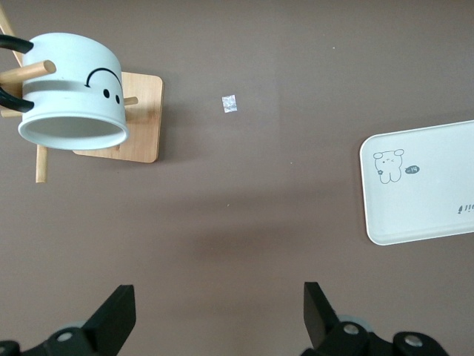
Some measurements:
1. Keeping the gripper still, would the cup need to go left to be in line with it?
no
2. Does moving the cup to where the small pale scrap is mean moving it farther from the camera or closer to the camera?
farther
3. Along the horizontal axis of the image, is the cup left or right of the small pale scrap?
left
